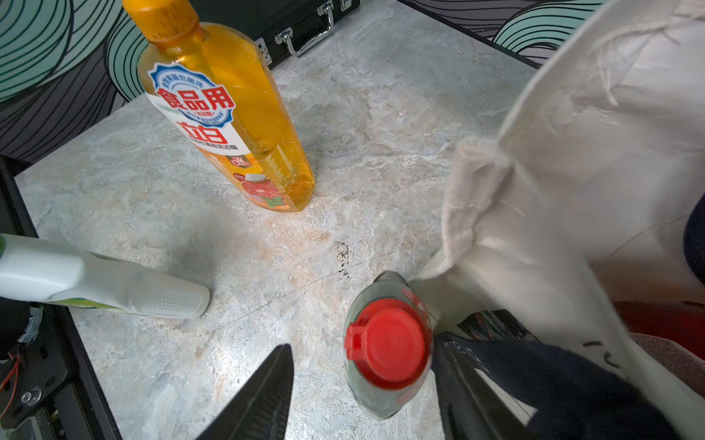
<question>Trimming the image from the bottom edge upward, which of the red cap located at <385, 338> or the orange pump bottle located at <206, 80> stays visible longer?</question>
<answer>The orange pump bottle</answer>
<question>Suppose the arm on whichever side of the frame is closer handles the bag located at <586, 112>. Is that the left-side arm?</question>
<answer>No</answer>
<question>Assuming x increases rightward, does the orange pump bottle located at <206, 80> have a larger x-coordinate than the image's centre pixel?</question>
<answer>No</answer>
<question>Assuming x increases rightward, does the orange pump bottle located at <206, 80> have a smaller x-coordinate than the image's centre pixel?</question>
<answer>Yes</answer>
<question>With +z pointing forward from the camera, does the orange pump bottle located at <206, 80> have the greater z coordinate compared with the red cap located at <385, 338>?</question>
<answer>Yes</answer>
